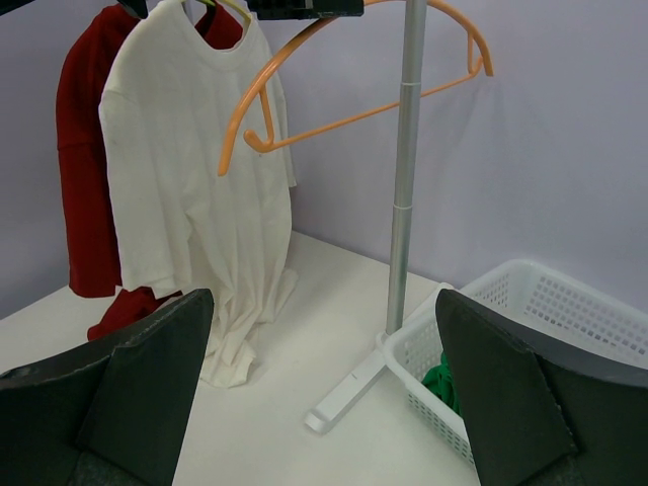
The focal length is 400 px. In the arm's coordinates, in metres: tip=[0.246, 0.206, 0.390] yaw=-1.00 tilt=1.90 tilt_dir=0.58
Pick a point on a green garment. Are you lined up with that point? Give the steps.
Green garment: pixel (439, 382)
Where the gripper would land if it went straight down: below the image
Gap right in the image ≈ 0.130 m
Gap up in the image ≈ 0.193 m
Image right, in the arm's axes = (cos(yaw), sin(yaw)) = (cos(-1.00), sin(-1.00)) = (0.540, -0.841)
Image up, in the arm's axes = (-sin(yaw), cos(yaw)) = (0.841, 0.540)
Move = gap right × image right + gap up × image up = 0.130 × (0.540, -0.841) + 0.193 × (0.841, 0.540) = (0.233, -0.005) m
New position = tip + move = (0.246, 0.206) + (0.233, -0.005) = (0.479, 0.201) m
Length of the move = √(0.233² + (-0.005)²) = 0.233 m
Lined up (within 0.02 m)? 0.233 ≥ 0.02, so no
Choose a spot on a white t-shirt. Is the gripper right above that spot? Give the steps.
White t-shirt: pixel (194, 228)
Where the gripper would land if it went straight down: below the image
Gap right in the image ≈ -0.182 m
Gap up in the image ≈ 0.358 m
Image right, in the arm's axes = (cos(yaw), sin(yaw)) = (cos(-1.00), sin(-1.00)) = (0.540, -0.841)
Image up, in the arm's axes = (-sin(yaw), cos(yaw)) = (0.841, 0.540)
Move = gap right × image right + gap up × image up = -0.182 × (0.540, -0.841) + 0.358 × (0.841, 0.540) = (0.203, 0.346) m
New position = tip + move = (0.246, 0.206) + (0.203, 0.346) = (0.449, 0.552) m
Length of the move = √(0.203² + 0.346²) = 0.401 m
Lined up (within 0.02 m)? 0.401 ≥ 0.02, so no
